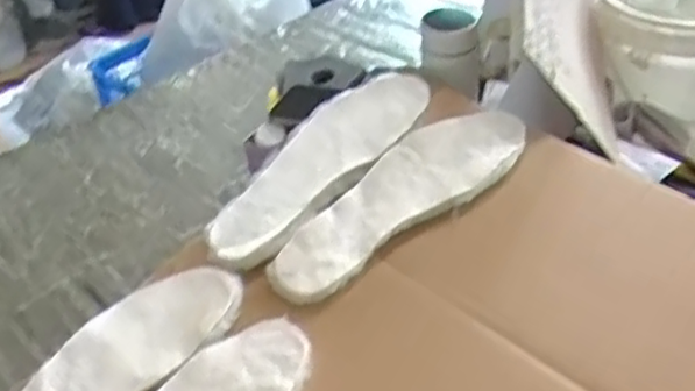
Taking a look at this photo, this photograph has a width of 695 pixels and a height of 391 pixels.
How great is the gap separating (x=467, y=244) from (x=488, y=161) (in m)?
0.10

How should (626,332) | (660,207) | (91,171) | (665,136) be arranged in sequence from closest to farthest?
(626,332), (660,207), (665,136), (91,171)

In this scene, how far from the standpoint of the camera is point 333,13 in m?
1.37

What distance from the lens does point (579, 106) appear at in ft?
2.57

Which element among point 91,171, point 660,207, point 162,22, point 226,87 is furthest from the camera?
point 162,22

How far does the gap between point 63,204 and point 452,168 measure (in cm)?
51.7

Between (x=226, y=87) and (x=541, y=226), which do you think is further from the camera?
(x=226, y=87)

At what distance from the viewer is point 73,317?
0.83 metres

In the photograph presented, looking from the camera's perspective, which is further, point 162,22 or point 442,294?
point 162,22

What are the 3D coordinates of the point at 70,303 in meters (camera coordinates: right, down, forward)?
(-0.299, 0.116, 0.846)

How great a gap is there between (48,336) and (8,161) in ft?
1.17

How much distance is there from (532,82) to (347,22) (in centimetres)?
60.5

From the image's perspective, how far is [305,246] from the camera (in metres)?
0.69

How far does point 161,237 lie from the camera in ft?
3.08

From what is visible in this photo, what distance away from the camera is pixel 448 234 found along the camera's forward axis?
0.70 meters

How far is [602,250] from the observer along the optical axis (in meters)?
0.67

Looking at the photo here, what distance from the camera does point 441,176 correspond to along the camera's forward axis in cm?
73.5

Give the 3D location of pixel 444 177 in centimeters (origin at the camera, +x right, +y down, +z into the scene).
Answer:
(9.0, -1.7, 73.3)

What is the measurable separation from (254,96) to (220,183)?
0.809 feet

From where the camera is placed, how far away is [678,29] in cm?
82.8

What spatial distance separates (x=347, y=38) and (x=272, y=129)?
399 mm

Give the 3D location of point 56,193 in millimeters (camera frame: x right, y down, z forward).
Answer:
(-369, -2, 995)

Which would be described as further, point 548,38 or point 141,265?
point 141,265
